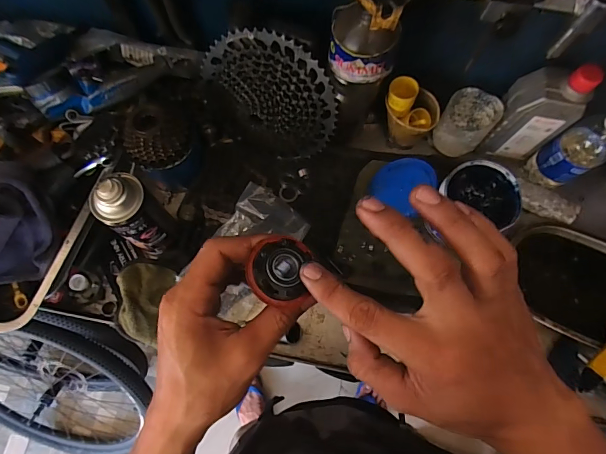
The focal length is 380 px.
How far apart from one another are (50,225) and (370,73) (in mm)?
446

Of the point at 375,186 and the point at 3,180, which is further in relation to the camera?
the point at 375,186

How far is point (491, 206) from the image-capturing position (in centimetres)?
55.7

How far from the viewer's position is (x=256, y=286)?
9.48 inches

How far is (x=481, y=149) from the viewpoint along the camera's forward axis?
0.603 m

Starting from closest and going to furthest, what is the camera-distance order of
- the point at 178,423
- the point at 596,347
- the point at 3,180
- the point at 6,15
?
the point at 178,423
the point at 3,180
the point at 596,347
the point at 6,15

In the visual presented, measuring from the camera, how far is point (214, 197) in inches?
23.28

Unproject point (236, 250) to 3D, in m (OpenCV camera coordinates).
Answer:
(-0.044, 0.016, 0.248)

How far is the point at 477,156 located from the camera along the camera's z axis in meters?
0.618

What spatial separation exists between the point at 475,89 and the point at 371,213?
17.21 inches

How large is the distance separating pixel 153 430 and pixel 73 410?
130.4 centimetres

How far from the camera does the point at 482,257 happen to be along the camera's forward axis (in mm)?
197

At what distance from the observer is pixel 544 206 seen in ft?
1.877

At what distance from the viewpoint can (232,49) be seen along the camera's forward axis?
1.612 ft

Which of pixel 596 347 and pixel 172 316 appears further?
pixel 596 347

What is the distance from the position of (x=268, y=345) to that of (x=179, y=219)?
374mm

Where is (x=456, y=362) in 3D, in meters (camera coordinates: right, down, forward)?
(0.081, 0.072, 0.204)

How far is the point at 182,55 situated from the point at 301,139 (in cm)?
22.2

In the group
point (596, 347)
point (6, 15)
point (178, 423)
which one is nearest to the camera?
point (178, 423)

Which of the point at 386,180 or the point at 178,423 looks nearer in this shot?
the point at 178,423

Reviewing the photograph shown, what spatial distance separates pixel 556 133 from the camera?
1.750 feet

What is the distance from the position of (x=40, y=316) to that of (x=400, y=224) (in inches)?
37.90

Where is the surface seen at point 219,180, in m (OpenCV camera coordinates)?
(-0.134, -0.074, 0.602)
